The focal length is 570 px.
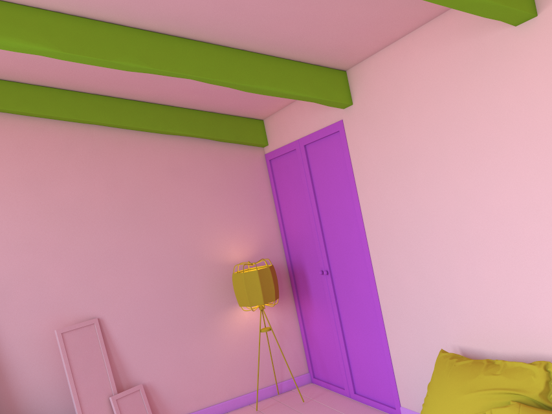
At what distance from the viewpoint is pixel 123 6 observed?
144 inches

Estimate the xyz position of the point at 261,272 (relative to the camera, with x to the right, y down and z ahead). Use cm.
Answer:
(-14, 65, 566)

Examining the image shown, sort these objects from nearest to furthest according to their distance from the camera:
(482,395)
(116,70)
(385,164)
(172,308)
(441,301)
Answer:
1. (482,395)
2. (441,301)
3. (385,164)
4. (116,70)
5. (172,308)

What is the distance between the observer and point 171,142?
594 centimetres

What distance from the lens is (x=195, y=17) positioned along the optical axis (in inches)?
149

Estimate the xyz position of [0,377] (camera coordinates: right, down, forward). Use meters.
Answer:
(-2.45, 1.52, 5.10)

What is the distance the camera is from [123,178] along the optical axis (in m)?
5.70

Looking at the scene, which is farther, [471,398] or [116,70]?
[116,70]

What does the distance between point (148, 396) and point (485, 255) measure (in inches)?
141

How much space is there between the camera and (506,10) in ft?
9.69

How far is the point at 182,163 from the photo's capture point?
5963 mm

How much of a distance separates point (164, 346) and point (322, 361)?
1653mm

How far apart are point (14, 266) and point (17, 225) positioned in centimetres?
38

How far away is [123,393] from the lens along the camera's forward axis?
5378mm

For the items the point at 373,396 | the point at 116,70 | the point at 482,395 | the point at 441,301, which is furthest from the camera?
the point at 373,396

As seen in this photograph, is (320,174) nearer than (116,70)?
No

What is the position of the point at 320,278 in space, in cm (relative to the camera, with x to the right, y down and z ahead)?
(45, 72, 573)

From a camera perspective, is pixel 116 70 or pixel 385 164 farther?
pixel 116 70

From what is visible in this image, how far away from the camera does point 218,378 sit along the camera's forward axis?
19.4 ft

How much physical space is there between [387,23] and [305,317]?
3.45 metres

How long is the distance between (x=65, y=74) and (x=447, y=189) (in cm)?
337

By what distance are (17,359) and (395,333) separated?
336 centimetres

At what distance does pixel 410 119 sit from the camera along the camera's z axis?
4.05 m
